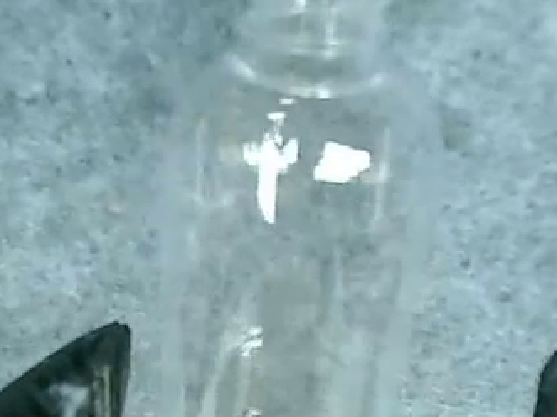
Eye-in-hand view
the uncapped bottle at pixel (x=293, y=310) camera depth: 15.2cm
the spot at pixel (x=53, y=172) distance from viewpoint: 13.8cm
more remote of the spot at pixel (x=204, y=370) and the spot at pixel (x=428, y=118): The spot at pixel (x=204, y=370)
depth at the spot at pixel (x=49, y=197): 14.1cm
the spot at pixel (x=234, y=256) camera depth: 14.6cm
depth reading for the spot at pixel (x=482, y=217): 13.9cm
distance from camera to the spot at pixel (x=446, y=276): 14.6cm
